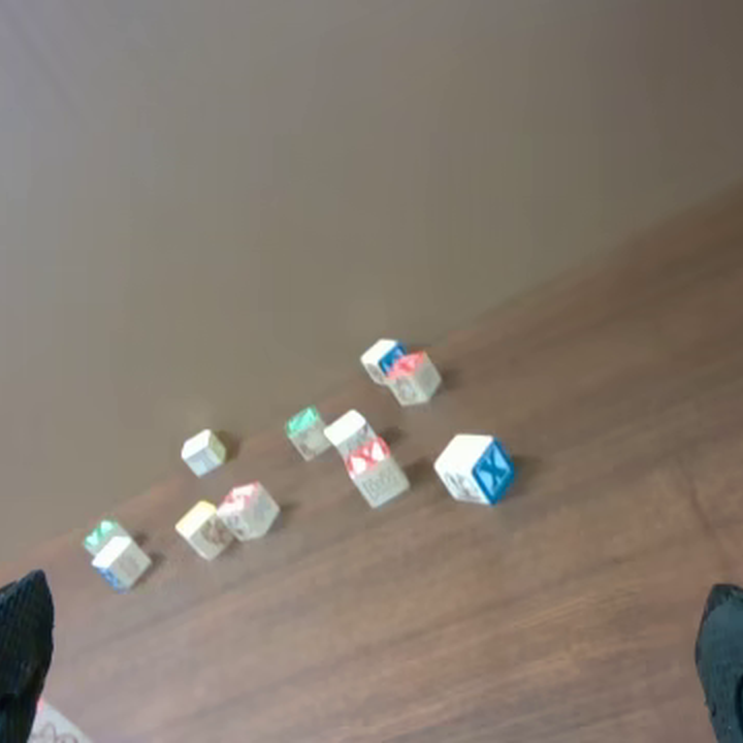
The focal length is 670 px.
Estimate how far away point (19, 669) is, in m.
0.087
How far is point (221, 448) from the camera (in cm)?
68.4
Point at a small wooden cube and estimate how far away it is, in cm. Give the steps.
Pixel: (246, 512)
Edges: (229, 492), (267, 530)
Span in pixels = √((267 - 229)² + (530 - 492)²) = 54 px
Real span ≈ 4.2 cm
Depth = focal length × real span / span in pixels = 670 × 4.2 / 54 = 52.1 cm
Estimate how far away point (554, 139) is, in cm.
57.6
